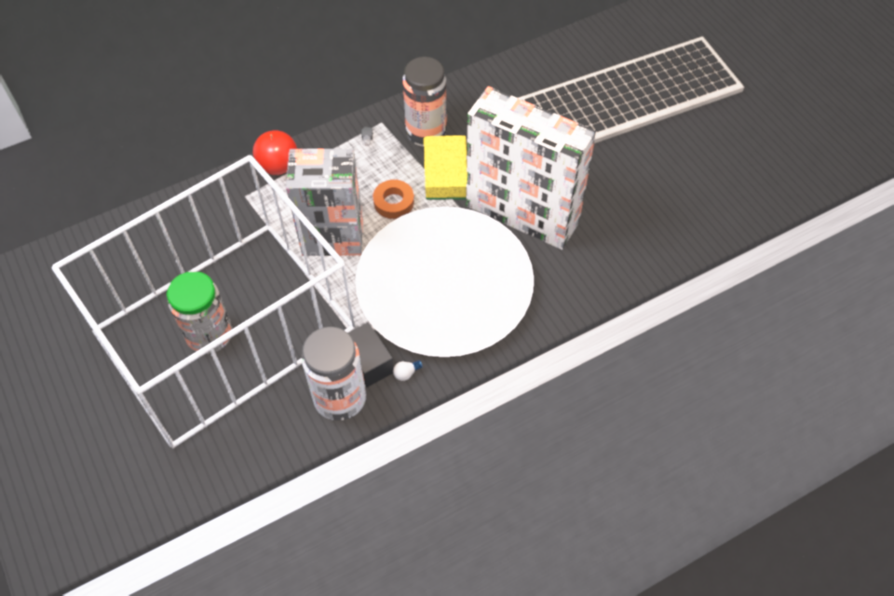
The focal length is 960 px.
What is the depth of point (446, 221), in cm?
145.1
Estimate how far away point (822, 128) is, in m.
1.56
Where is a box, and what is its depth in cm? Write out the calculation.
Position in the image: (527, 166)
Endpoints: (468, 144), (584, 192)
Apparent size = sqrt((584 - 468)^2 + (192 - 144)^2) = 126 px
Actual size ≈ 17.9 cm
Depth = focal length * actual size / apparent size = 960 * 17.9 / 126 = 136.4 cm
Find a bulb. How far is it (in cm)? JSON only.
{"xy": [406, 370], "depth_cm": 131.0}
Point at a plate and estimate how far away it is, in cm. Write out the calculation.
Position in the image: (444, 281)
Endpoints: (357, 275), (531, 287)
Apparent size = sqrt((531 - 357)^2 + (287 - 275)^2) = 174 px
Actual size ≈ 25.4 cm
Depth = focal length * actual size / apparent size = 960 * 25.4 / 174 = 140.1 cm
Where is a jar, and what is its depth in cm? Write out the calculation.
Position in the image: (198, 310)
Endpoints: (181, 274), (214, 341)
Apparent size = sqrt((214 - 181)^2 + (341 - 274)^2) = 75 px
Actual size ≈ 10.4 cm
Depth = focal length * actual size / apparent size = 960 * 10.4 / 75 = 133.1 cm
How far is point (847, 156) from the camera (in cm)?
153.3
